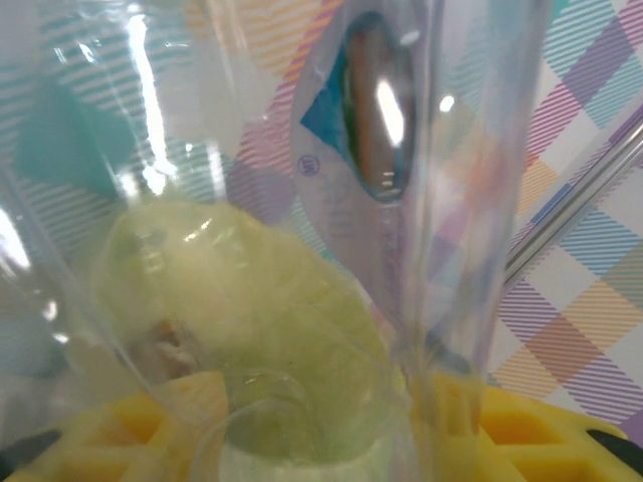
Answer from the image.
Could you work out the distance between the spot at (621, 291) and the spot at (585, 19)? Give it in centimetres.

Around 43 centimetres, point to point.

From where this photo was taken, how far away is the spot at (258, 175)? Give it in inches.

Roughly 16 inches.

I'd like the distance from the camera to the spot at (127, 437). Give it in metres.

Roughly 0.07 metres from the viewpoint.

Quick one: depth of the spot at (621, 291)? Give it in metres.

It's about 0.64 metres away.

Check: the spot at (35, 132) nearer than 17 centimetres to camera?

no

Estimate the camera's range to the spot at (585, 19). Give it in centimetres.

Looks like 46 centimetres.

